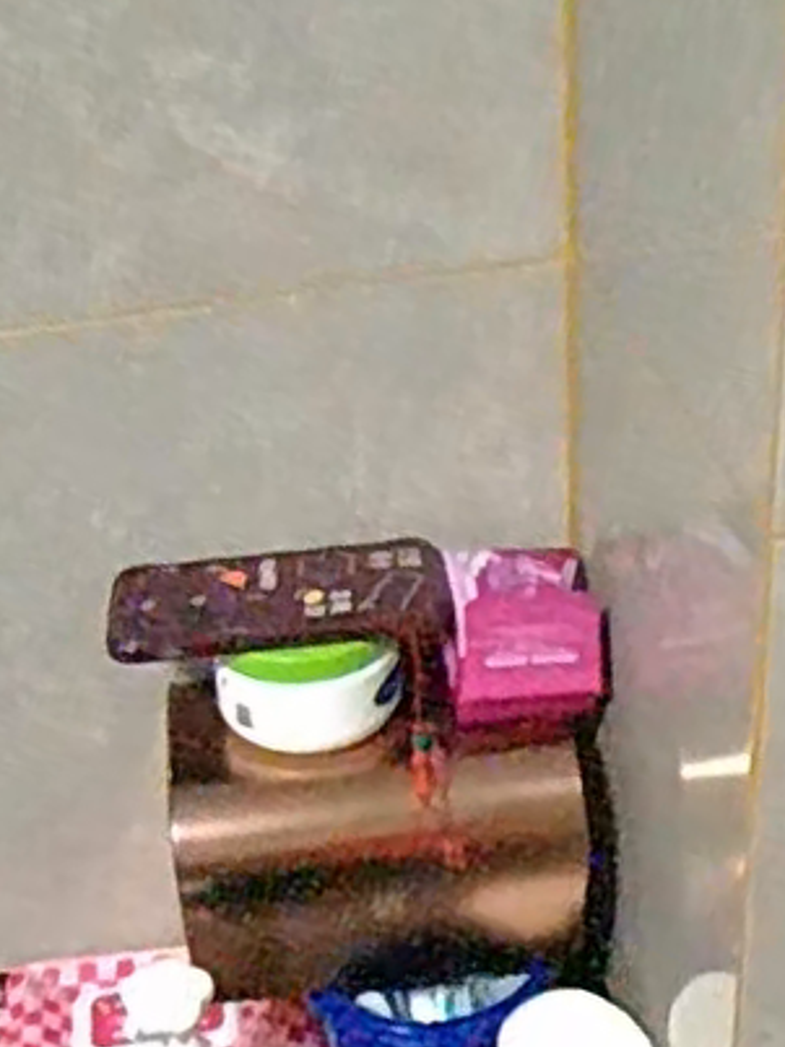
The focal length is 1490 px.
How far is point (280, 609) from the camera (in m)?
0.719
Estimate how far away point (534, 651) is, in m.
0.704
